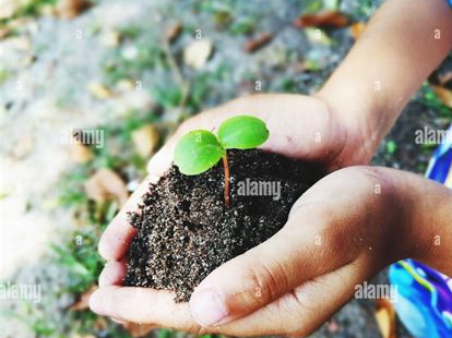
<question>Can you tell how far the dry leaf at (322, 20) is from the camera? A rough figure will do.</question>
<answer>27in</answer>
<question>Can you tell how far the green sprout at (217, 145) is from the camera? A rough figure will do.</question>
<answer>16in</answer>
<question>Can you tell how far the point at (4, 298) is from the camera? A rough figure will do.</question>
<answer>23in</answer>
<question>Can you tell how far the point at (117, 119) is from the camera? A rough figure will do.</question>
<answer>27in</answer>
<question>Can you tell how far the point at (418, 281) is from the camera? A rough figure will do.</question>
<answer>21in</answer>
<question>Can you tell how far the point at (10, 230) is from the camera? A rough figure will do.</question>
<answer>24in</answer>
